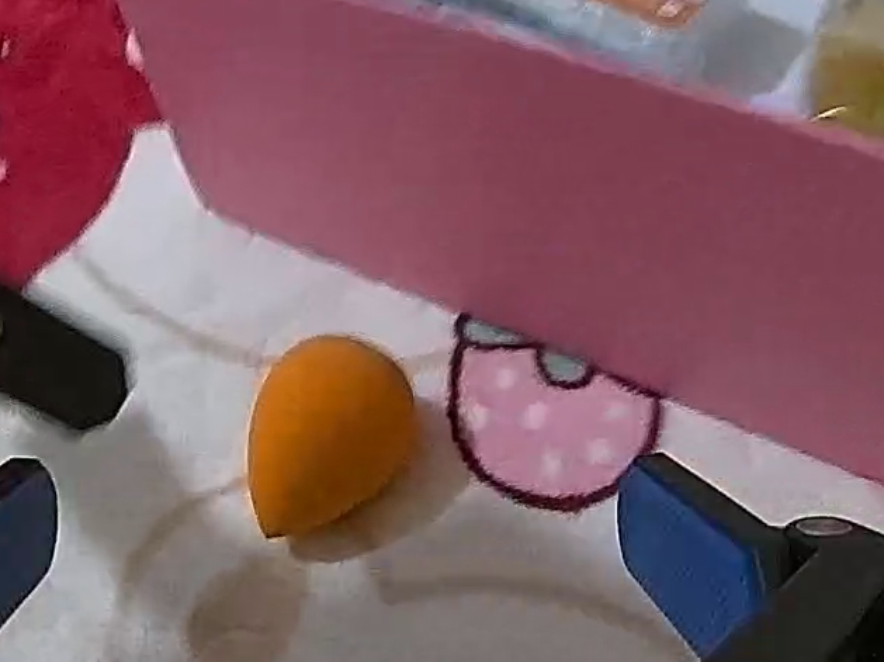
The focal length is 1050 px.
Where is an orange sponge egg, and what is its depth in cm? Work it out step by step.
Position in the image: (335, 415)
Endpoints: (305, 341), (348, 512)
Size in pixels = √((348 - 305)² + (512 - 341)²) = 176 px
Physical size ≈ 4.2 cm
Distance from the camera = focal length · physical size / size in pixels = 1050 · 4.2 / 176 = 25.1 cm
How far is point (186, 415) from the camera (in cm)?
28.3
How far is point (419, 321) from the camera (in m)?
0.295
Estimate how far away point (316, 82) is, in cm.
24.9
